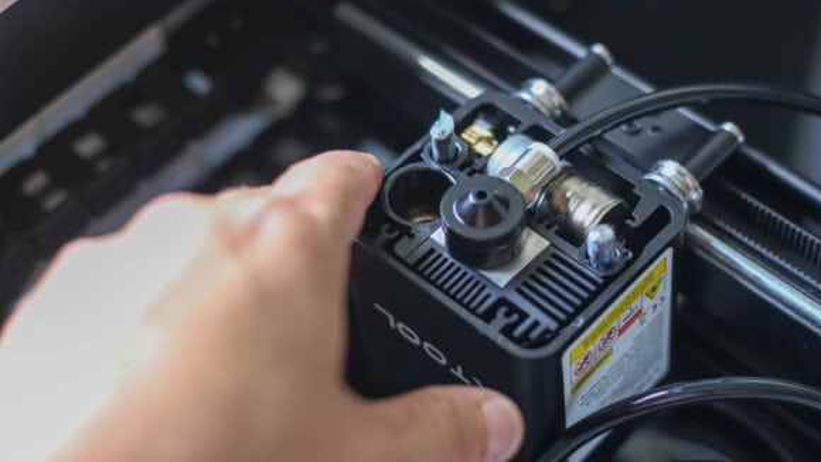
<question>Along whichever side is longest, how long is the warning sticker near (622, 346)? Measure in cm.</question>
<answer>It's about 5.3 cm long.</answer>
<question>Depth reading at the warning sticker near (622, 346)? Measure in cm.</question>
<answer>46.2 cm.</answer>
